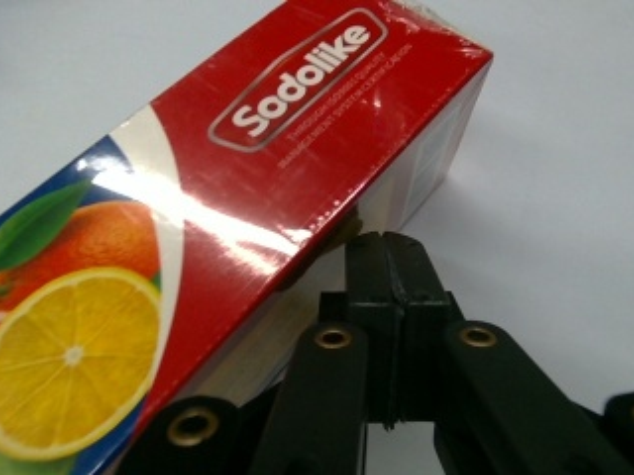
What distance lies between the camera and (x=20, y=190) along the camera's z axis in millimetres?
155

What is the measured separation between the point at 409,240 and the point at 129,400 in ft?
0.209

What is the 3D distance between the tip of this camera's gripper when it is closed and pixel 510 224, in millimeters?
58

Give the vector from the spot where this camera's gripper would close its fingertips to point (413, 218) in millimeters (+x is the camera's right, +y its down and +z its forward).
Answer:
(17, -13, 33)

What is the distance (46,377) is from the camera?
0.085 meters

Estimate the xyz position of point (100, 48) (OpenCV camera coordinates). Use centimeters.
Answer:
(-9.0, -7.9, 18.5)

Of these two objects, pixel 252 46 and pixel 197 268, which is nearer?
pixel 197 268

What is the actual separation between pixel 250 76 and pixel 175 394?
77 millimetres

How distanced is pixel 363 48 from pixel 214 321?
0.077 metres

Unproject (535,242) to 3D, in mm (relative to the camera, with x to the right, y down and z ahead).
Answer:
(72, 2, 137)

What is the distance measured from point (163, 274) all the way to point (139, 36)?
0.462ft

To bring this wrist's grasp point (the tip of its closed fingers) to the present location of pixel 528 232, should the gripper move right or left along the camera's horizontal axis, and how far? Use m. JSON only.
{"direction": "right", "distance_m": 0.054}

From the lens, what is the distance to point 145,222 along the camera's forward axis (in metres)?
0.096

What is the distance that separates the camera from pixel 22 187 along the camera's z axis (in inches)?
6.13

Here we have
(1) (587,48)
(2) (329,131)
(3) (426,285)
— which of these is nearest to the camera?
(3) (426,285)

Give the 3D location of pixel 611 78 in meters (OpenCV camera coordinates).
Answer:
(0.117, -0.064, 0.163)

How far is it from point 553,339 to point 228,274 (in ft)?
0.325

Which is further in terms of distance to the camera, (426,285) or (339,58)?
(339,58)

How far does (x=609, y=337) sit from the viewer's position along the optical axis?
0.404 ft

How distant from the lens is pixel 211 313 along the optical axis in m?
0.086

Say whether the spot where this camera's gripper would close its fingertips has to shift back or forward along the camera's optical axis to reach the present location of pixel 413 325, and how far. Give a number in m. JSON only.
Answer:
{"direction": "back", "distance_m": 0.039}

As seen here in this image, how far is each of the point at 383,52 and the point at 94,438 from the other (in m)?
0.106

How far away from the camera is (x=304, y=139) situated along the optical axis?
10.2 cm

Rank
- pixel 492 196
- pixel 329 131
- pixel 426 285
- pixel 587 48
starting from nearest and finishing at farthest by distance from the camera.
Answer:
1. pixel 426 285
2. pixel 329 131
3. pixel 492 196
4. pixel 587 48

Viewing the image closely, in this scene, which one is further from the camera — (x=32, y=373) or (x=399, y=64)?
(x=399, y=64)

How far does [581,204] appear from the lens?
0.142 metres

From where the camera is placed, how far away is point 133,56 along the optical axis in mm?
182
